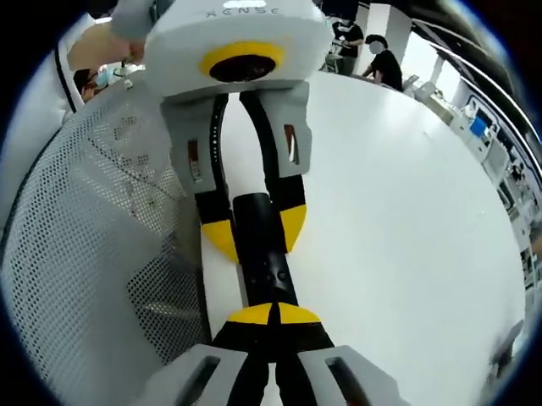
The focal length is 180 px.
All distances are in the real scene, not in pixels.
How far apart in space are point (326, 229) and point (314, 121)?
0.718ft

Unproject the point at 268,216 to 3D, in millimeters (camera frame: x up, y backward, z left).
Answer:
(1, -161, 4)

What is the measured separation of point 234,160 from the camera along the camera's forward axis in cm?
22.0

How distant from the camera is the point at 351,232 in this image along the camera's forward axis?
0.569 feet

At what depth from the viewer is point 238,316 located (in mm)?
83

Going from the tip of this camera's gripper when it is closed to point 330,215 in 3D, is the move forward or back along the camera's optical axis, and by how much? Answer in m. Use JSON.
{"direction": "forward", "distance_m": 0.056}

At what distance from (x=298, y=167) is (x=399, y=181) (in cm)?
20.5

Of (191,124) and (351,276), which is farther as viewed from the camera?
(351,276)

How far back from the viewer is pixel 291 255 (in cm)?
15.9

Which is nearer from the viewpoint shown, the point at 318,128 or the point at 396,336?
the point at 396,336

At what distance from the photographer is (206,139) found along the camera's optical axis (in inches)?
3.72

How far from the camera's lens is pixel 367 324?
4.90 inches

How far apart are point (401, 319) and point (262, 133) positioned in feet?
0.689

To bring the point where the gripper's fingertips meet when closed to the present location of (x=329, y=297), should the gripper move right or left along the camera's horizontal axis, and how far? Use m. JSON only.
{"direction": "right", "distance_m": 0.038}

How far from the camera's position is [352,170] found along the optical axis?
0.726 feet

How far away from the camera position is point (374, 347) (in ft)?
0.366

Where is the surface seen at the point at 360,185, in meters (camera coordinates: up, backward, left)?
(0.041, -0.208, -0.113)

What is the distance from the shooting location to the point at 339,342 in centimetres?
11.8

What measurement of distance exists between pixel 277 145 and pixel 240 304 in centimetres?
12.5

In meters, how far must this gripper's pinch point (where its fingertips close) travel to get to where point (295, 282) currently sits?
0.022

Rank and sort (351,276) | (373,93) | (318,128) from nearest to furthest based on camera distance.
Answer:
(351,276) < (318,128) < (373,93)

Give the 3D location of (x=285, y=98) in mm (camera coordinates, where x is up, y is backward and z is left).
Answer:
(73, -91, -8)

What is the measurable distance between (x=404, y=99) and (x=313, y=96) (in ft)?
2.054

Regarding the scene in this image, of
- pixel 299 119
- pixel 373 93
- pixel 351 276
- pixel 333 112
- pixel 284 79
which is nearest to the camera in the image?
pixel 284 79

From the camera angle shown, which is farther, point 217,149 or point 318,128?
point 318,128

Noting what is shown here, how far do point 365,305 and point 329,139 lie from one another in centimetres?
23.8

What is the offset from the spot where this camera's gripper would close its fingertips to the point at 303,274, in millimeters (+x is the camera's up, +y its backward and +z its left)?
(5, -23, -16)
